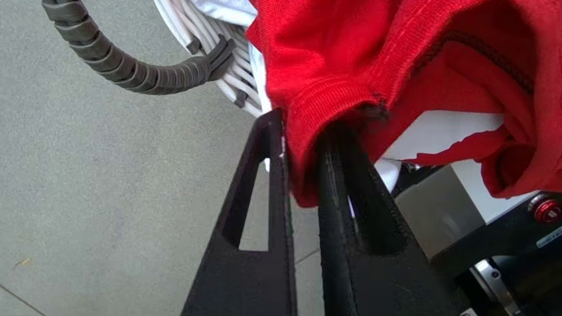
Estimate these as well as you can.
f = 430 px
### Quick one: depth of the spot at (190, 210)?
63.9 centimetres or so.

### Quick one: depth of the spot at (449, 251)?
41.8 centimetres or so.

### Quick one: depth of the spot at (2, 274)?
61.4 centimetres or so.

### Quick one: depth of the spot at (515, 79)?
15.4 centimetres or so.

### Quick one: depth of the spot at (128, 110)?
54.4 centimetres or so.

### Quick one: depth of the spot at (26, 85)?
50.4 centimetres or so.

